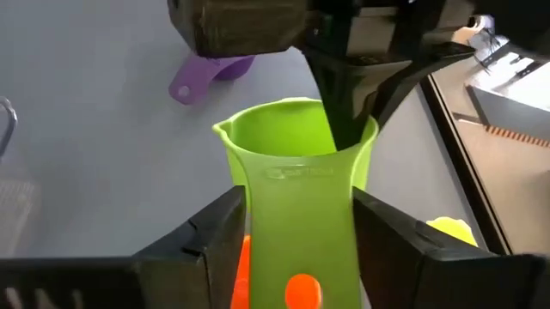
Distance from the claw tips to the bowl at (301, 197) is estimated at 0.4in.
